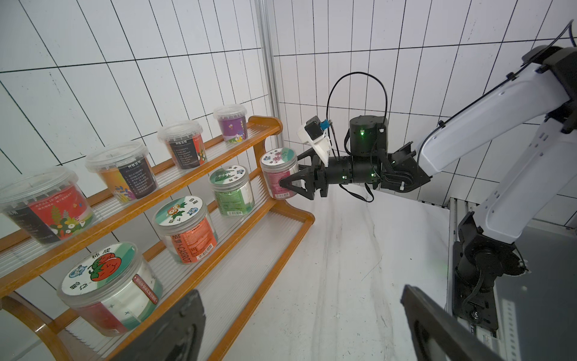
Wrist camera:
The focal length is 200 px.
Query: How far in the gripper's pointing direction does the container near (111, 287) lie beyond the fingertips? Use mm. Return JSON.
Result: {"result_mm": 104}
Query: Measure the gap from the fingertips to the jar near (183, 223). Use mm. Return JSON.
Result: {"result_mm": 285}
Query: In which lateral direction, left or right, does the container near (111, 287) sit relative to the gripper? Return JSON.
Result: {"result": "left"}
